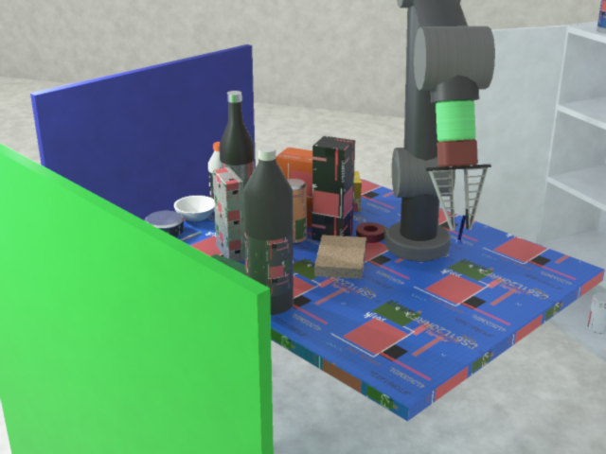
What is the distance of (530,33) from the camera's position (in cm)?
243.6

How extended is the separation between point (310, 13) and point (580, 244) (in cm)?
242.7

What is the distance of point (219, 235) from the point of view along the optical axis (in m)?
1.741

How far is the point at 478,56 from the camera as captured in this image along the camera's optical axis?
1319 mm

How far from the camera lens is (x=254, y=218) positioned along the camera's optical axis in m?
1.450

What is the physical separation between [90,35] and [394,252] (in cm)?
393.4

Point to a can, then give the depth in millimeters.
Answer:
[167, 221], 1805 millimeters

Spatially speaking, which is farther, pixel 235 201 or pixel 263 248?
pixel 235 201

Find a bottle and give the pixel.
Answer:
(270,230)

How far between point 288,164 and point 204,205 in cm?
24.5

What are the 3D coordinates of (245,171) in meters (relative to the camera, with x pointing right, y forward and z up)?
(-0.125, 1.805, 0.121)

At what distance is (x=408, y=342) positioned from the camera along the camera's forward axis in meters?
1.449

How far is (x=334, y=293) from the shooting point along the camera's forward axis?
5.246 feet

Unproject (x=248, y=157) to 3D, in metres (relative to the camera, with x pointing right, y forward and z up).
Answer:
(-0.118, 1.796, 0.151)

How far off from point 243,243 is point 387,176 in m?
2.325

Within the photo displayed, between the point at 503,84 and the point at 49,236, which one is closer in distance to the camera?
the point at 49,236

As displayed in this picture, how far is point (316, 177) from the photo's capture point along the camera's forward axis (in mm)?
1733

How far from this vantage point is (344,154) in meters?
1.686

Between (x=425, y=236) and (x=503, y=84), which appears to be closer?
(x=425, y=236)
